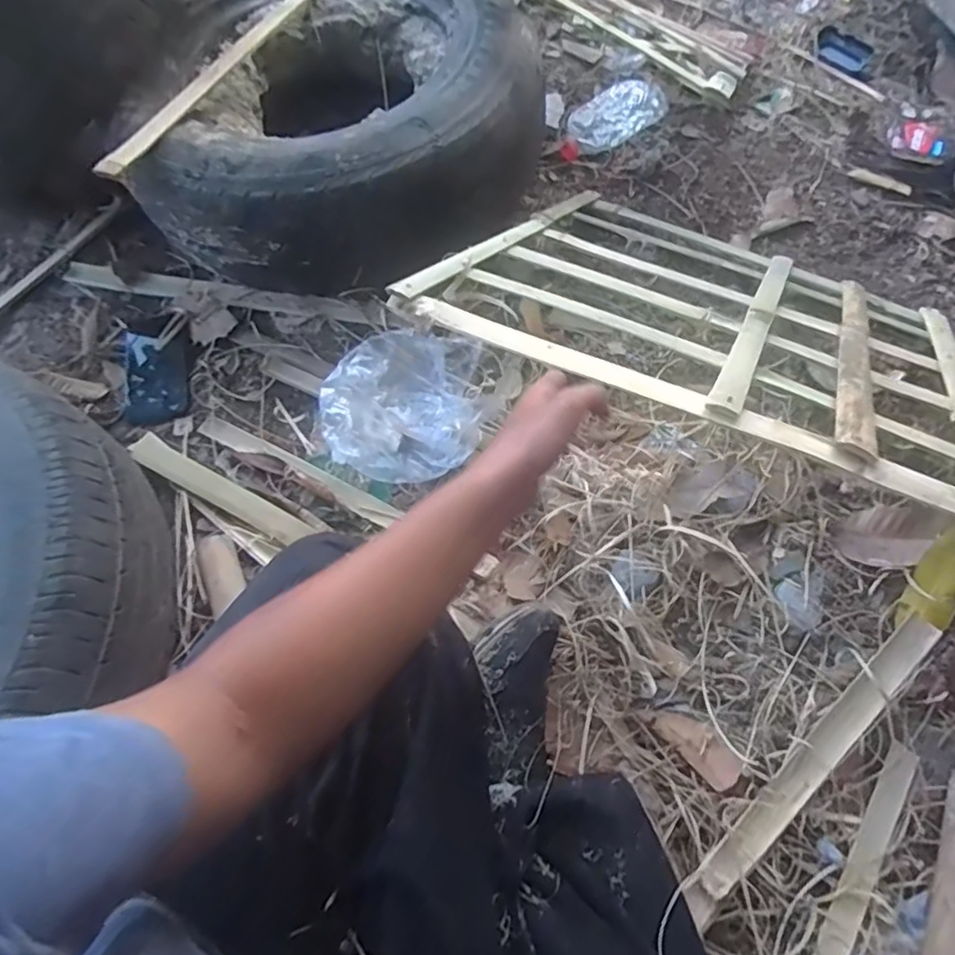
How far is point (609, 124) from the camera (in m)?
0.97
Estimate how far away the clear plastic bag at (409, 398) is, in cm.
73.2
